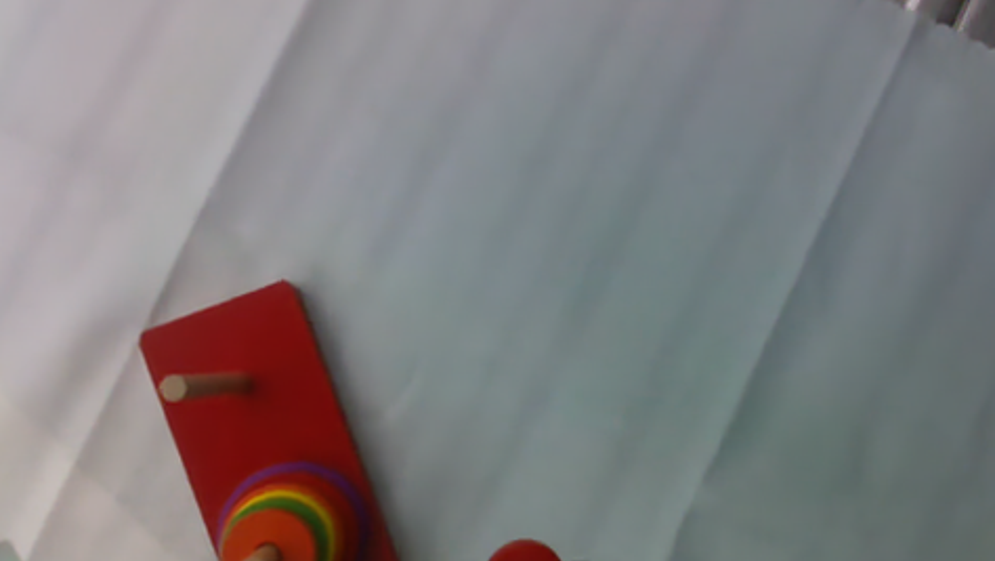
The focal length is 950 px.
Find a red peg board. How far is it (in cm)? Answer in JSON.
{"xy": [265, 427], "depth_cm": 34.7}
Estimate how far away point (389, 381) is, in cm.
36.1
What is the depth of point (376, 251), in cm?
36.4
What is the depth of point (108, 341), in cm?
35.8
